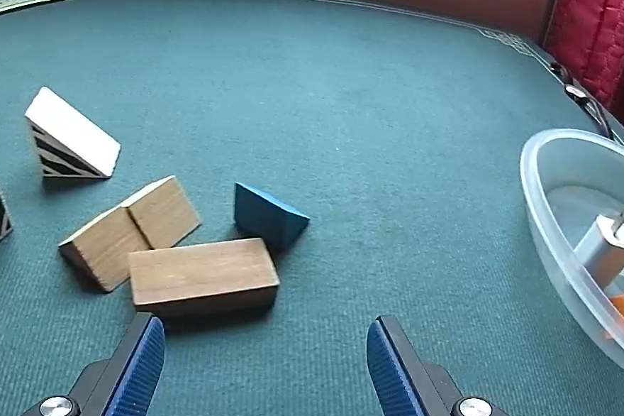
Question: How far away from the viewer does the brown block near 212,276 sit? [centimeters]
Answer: Around 17.5 centimeters.

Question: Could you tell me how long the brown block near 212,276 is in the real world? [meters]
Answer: Around 0.059 meters.

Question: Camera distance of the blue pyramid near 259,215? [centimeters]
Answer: Around 20.0 centimeters.

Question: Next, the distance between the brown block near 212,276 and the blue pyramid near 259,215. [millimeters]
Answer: Around 40 millimeters.

